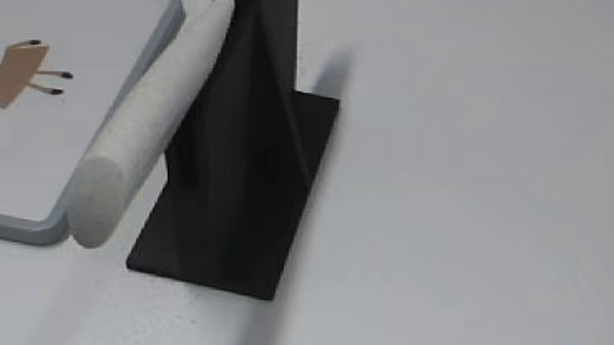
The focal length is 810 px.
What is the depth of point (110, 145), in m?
0.268
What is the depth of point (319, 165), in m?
0.477
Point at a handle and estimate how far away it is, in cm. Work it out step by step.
Location: (126, 148)
Edges: (123, 100), (174, 131)
Size in pixels = sqrt((174 - 123)^2 + (131 - 100)^2) = 60 px
Actual size ≈ 2.0 cm
Depth = focal length * actual size / size in pixels = 810 * 2.0 / 60 = 27.0 cm
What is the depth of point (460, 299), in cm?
42.7
